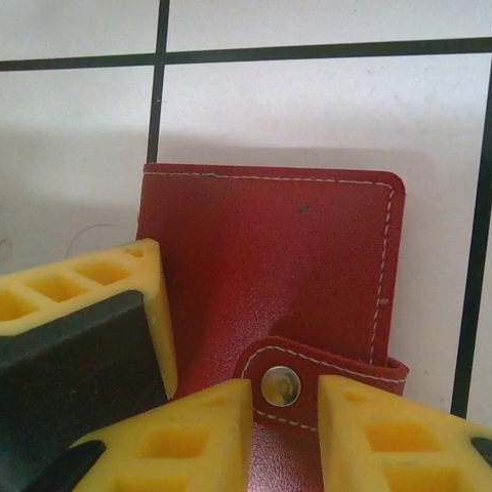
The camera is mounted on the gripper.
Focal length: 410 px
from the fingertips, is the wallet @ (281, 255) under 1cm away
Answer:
No.
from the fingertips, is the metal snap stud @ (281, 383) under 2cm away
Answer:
Yes.
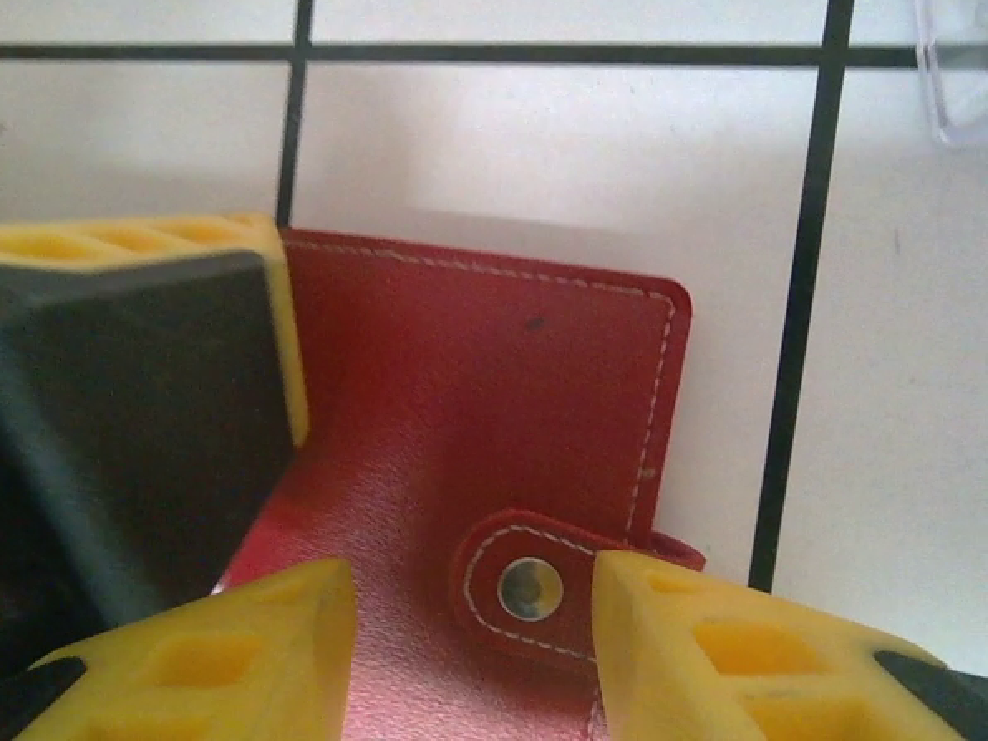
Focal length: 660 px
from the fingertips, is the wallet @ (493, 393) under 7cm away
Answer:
Yes.
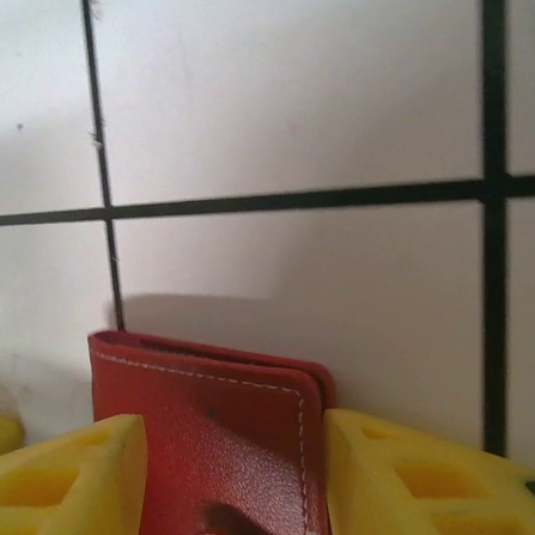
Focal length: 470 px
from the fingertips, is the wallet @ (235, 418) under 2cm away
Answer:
Yes.
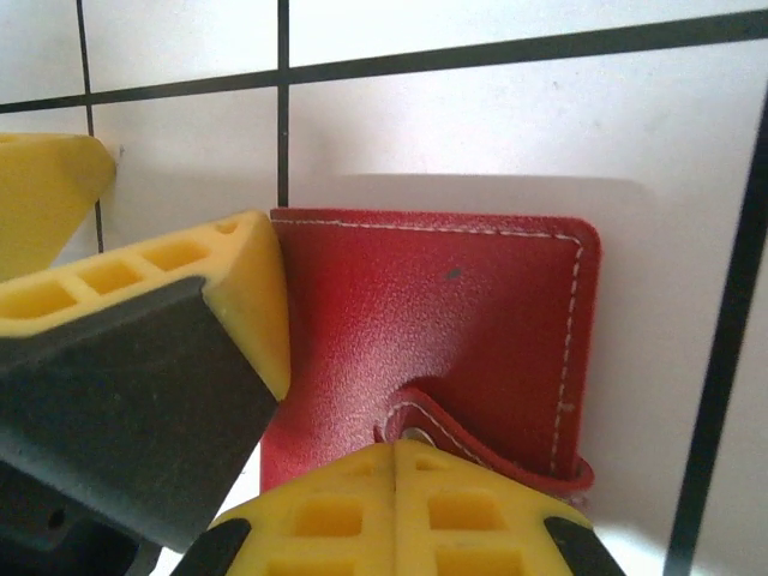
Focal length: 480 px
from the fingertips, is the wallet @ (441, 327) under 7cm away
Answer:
Yes.
